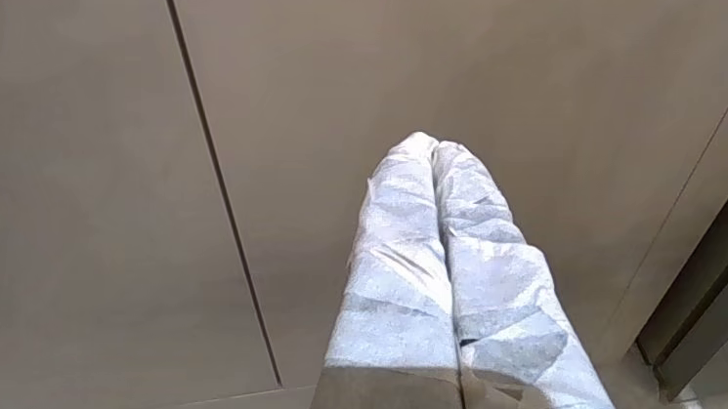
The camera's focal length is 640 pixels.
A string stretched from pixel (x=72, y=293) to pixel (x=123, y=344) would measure 11.7 cm.
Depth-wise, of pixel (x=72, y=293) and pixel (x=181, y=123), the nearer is pixel (x=181, y=123).
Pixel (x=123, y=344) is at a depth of 73.1 cm.
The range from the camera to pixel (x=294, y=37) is 44.5 cm.
